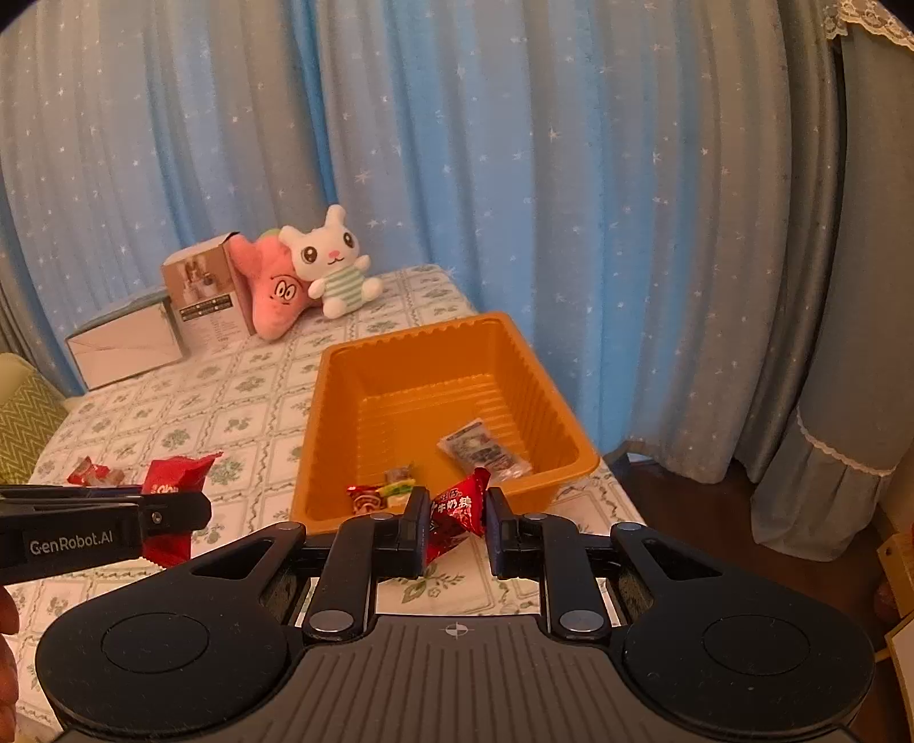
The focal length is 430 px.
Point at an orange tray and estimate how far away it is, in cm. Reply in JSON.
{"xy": [388, 395], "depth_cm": 49.0}
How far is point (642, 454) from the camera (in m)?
1.29
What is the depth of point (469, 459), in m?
0.35
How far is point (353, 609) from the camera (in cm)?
6.0
